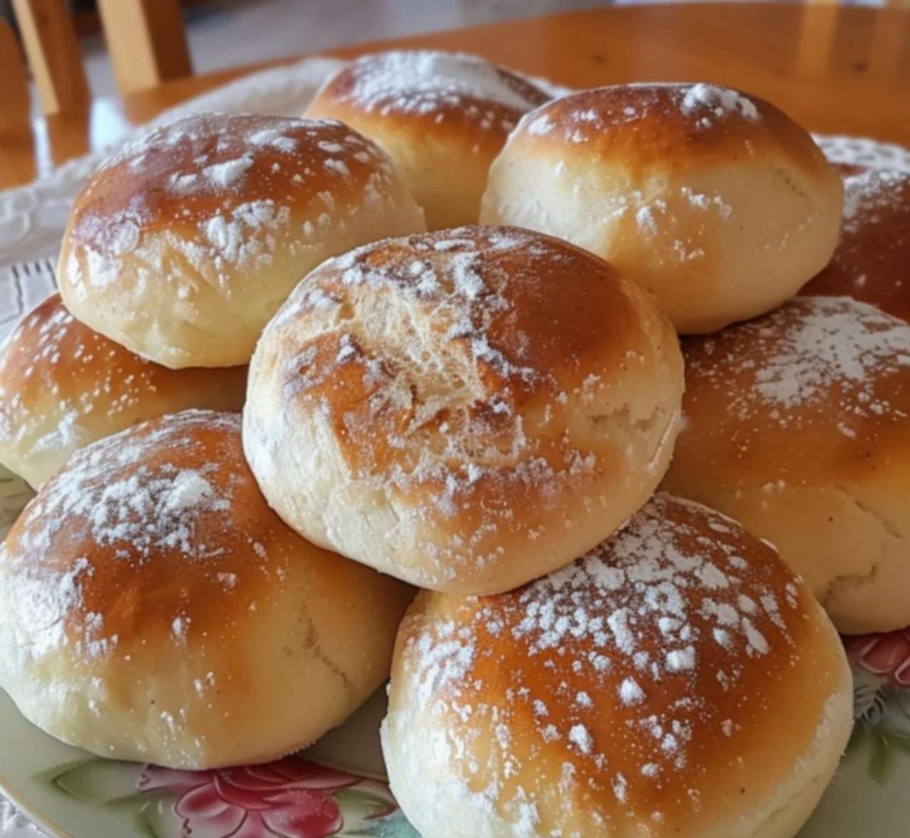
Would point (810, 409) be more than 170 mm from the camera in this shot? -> Yes.
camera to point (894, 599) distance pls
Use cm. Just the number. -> 32.2
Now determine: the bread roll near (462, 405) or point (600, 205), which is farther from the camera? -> point (600, 205)
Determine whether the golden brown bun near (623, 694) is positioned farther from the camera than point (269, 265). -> No.
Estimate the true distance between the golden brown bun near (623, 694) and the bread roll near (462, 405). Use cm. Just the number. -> 5.9
